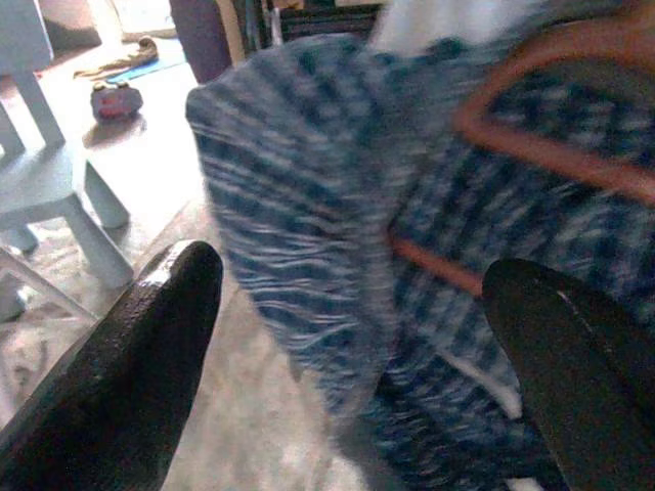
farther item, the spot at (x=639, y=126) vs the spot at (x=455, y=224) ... The spot at (x=455, y=224).
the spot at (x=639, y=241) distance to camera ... 4.9 in.
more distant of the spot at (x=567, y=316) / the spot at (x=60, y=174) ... The spot at (x=60, y=174).
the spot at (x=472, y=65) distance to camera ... 5.3 in.
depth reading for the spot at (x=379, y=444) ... 10.0 in.
